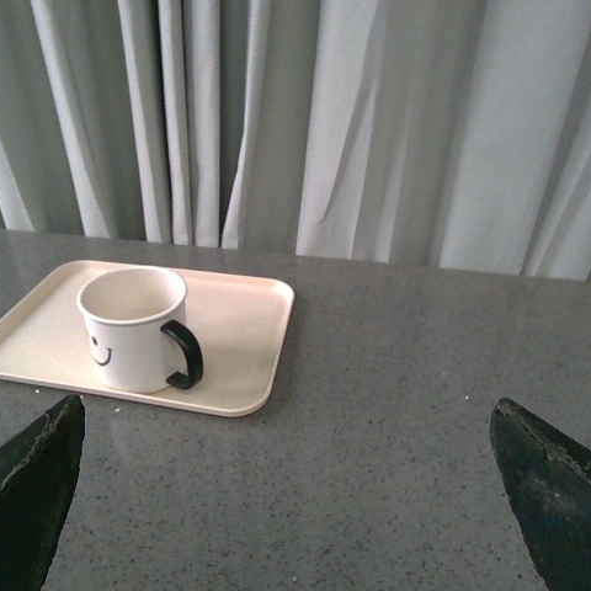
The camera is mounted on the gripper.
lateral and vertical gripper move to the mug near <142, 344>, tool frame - left by 10 cm, down by 16 cm
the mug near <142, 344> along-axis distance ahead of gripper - 26 cm
